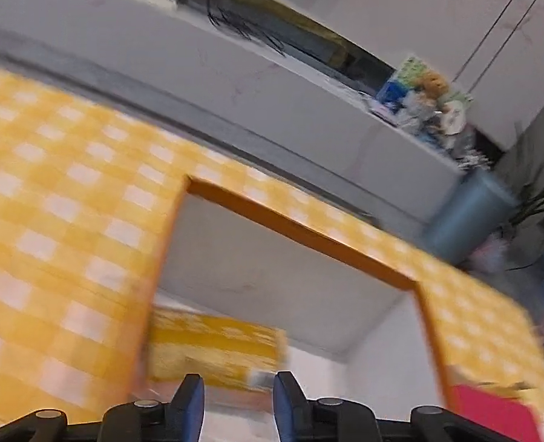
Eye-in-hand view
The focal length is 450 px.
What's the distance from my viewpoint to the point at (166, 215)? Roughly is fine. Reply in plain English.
From where the picture was taken, the point at (166, 215) is about 46cm away.
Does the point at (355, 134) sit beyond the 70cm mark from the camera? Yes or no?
Yes
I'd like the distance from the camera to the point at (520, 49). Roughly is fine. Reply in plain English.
From the viewpoint of this photo, the point at (520, 49) is 179cm away.
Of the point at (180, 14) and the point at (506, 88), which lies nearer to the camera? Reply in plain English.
Of the point at (180, 14) and the point at (506, 88), the lower depth value goes to the point at (180, 14).
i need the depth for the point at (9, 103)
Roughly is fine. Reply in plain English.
The point at (9, 103) lies at roughly 48cm from the camera.
